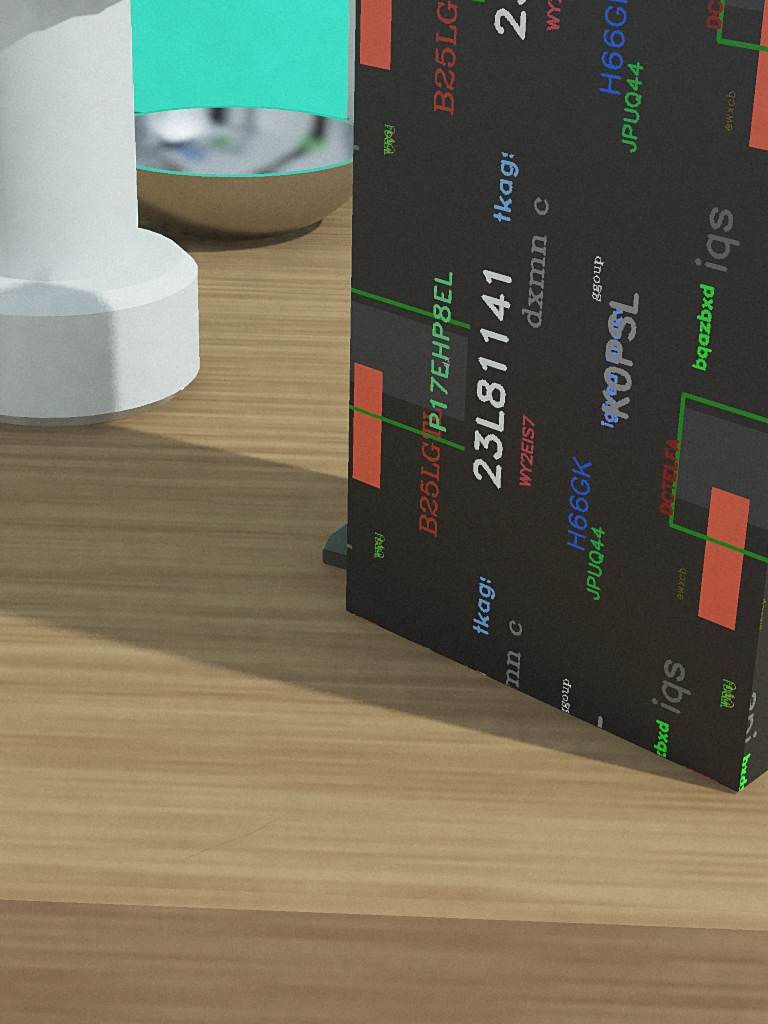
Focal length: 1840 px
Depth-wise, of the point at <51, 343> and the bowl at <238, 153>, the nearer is the point at <51, 343>.
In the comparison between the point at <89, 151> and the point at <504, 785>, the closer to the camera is the point at <504, 785>.
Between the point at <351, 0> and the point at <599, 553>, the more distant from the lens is the point at <351, 0>.
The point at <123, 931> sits 0.299 m from the camera.
